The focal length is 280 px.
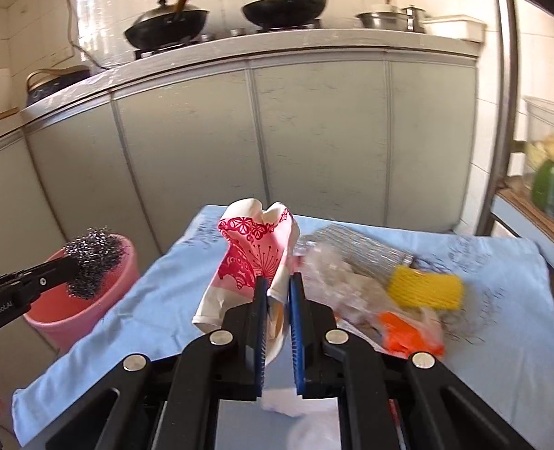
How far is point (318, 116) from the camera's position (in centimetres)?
73.4

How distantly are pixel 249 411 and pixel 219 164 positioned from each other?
0.682 m

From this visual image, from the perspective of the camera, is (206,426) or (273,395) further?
(273,395)

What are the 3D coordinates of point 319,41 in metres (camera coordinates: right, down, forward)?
(0.110, -0.473, 0.611)

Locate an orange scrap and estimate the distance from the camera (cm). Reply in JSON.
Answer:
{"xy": [409, 337], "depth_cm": 18.4}

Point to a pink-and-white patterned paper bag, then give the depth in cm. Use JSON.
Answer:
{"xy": [253, 252], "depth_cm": 14.8}

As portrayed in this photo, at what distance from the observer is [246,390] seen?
0.068 m

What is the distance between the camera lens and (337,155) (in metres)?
0.802

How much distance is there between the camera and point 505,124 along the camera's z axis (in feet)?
1.018

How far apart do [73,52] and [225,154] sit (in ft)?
3.577

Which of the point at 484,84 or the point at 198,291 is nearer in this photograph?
the point at 198,291

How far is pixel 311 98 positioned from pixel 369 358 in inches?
29.29

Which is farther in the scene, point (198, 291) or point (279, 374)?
point (198, 291)

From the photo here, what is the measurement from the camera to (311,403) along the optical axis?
0.178 meters

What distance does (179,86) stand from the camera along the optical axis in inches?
25.47

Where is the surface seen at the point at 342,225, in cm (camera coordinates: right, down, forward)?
(8.8, 0.1, 37.0)

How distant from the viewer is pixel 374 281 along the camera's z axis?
0.785 feet

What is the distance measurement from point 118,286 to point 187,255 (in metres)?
0.106

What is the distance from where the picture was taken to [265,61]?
641 millimetres
